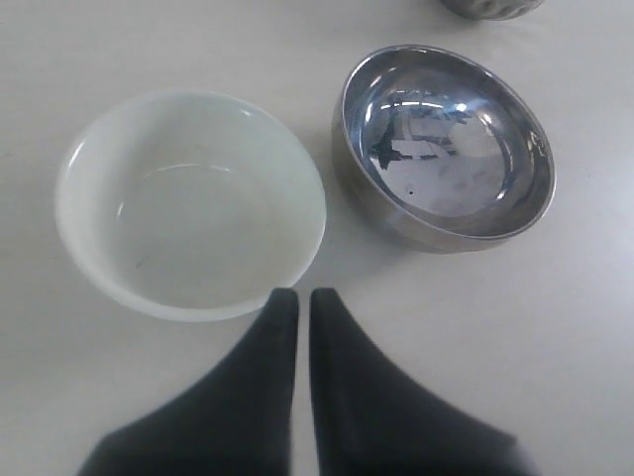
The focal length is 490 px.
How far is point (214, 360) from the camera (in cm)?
25.6
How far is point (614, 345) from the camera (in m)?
0.32
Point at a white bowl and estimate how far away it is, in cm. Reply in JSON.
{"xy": [189, 204], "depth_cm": 28.2}
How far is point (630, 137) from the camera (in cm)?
43.4
